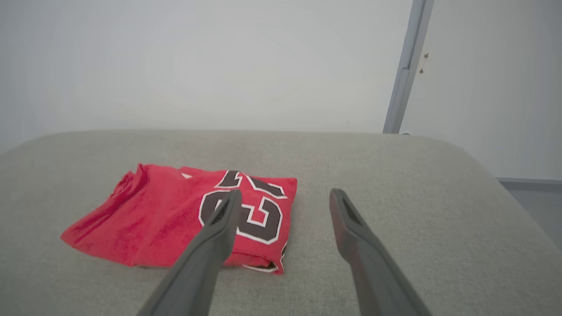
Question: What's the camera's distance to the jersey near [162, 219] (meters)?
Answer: approx. 0.208 meters

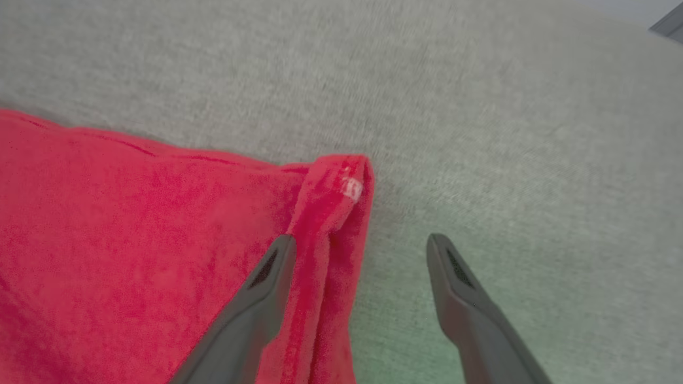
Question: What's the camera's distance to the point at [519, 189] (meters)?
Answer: approx. 0.153 meters

